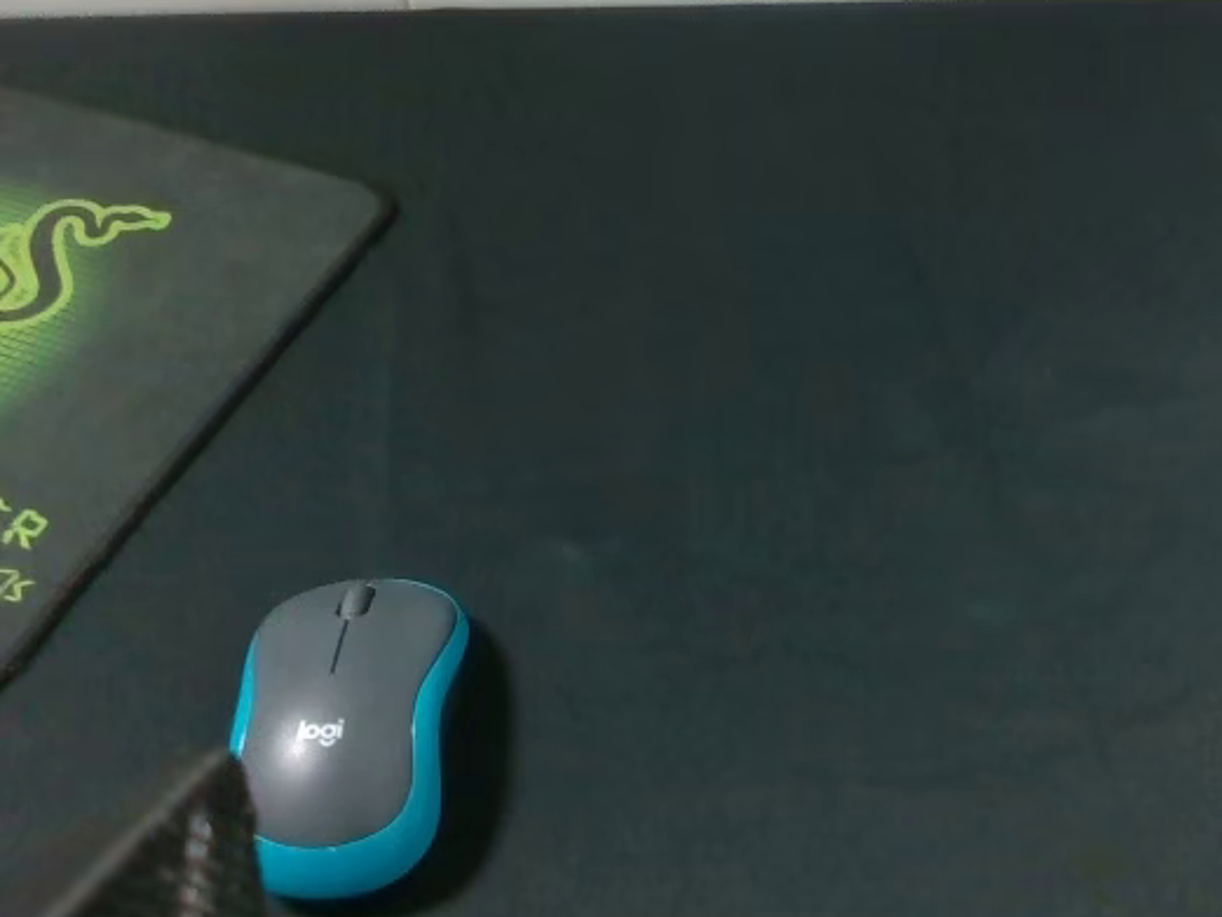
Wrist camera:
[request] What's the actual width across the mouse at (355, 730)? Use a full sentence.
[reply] The breadth of the mouse at (355, 730) is about 2.2 in.
